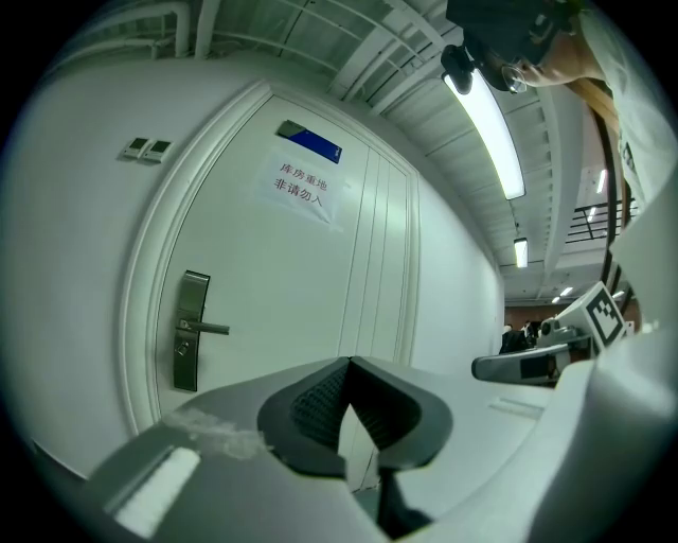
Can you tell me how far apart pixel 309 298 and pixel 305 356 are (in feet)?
0.635

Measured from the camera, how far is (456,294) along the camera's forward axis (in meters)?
1.028

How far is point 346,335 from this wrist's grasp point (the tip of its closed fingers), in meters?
0.489

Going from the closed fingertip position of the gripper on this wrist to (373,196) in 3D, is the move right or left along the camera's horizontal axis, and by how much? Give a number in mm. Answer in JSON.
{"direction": "right", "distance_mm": 143}

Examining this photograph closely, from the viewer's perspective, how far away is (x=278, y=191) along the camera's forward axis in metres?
0.489

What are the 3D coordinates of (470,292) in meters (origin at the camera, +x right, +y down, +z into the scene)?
(1.175, 0.173, 1.219)

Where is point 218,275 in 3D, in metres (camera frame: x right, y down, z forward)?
(-0.343, 0.006, 0.383)

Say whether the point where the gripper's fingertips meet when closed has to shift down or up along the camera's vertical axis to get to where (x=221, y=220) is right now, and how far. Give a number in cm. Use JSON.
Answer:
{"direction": "up", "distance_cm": 21.0}

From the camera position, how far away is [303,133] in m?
0.555

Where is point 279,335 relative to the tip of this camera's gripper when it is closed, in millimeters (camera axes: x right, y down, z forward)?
(-198, 137, 340)

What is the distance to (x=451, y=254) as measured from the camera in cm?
106.0

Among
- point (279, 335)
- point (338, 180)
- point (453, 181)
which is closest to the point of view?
point (279, 335)

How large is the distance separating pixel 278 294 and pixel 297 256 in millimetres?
136

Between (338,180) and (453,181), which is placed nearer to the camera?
(338,180)

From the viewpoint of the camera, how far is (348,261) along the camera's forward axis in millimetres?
603

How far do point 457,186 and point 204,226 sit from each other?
6.461ft

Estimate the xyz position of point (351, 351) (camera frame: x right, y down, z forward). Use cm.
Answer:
(3.6, 29.5, 56.4)

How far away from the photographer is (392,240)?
742 mm

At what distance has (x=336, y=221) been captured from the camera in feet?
1.952

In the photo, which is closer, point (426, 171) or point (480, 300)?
point (426, 171)

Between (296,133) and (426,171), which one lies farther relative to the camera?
(426,171)

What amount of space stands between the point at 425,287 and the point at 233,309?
871 millimetres

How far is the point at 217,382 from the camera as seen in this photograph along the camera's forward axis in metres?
0.335

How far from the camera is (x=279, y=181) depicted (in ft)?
1.620

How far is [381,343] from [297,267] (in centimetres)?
47.2

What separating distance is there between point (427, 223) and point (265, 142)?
962 mm

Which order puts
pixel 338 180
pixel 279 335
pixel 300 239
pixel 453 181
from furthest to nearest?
pixel 453 181 → pixel 338 180 → pixel 300 239 → pixel 279 335
